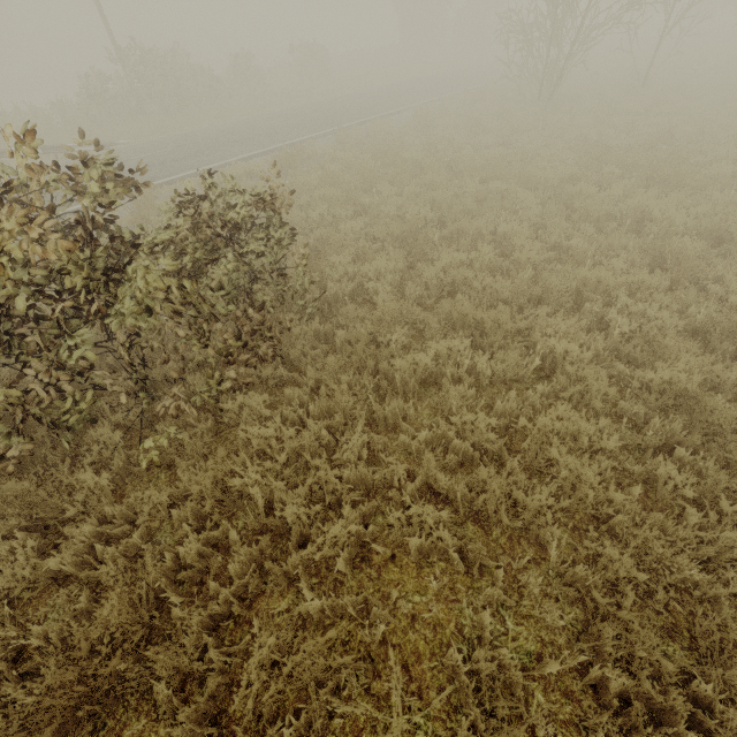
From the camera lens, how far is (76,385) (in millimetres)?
4695

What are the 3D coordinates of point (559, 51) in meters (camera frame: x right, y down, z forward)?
(7.54, -12.55, 14.58)

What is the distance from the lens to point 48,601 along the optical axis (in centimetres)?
315

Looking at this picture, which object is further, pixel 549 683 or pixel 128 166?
pixel 128 166

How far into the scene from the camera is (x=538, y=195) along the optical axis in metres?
9.02

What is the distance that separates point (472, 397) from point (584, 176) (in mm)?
7912

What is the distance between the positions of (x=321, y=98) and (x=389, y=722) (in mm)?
28424

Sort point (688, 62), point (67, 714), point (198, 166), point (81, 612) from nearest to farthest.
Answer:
point (67, 714)
point (81, 612)
point (198, 166)
point (688, 62)

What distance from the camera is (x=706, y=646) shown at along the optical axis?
2.72 metres

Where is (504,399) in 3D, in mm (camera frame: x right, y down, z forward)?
(1656, 370, 4473)

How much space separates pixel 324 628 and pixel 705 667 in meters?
2.59

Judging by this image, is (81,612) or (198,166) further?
(198,166)

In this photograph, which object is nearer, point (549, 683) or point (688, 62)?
point (549, 683)

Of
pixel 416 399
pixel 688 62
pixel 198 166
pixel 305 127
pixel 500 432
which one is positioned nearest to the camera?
pixel 500 432

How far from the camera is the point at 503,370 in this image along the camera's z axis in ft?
15.8

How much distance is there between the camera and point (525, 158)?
11.4m

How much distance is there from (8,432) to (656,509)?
6.31 metres

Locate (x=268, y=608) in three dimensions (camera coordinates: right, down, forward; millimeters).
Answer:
(-841, 2027, 3111)

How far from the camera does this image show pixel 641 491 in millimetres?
3334

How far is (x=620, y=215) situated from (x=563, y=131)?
7.20 metres

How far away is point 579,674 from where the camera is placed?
8.73ft

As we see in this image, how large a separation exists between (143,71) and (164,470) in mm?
25137
